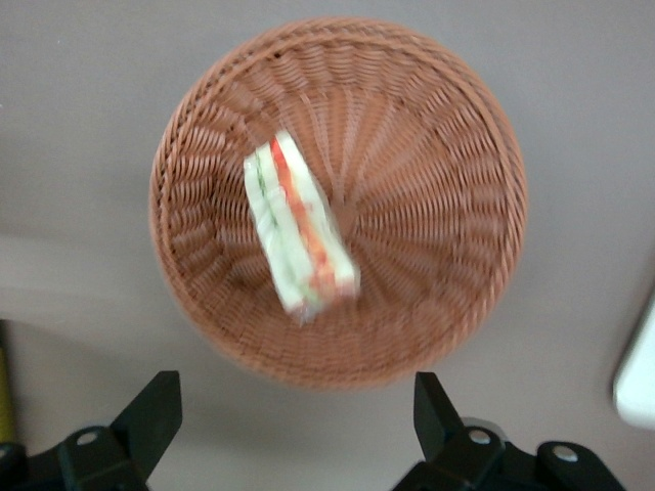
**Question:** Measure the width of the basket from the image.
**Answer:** 29.0cm.

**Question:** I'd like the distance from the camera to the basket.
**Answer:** 34.1cm.

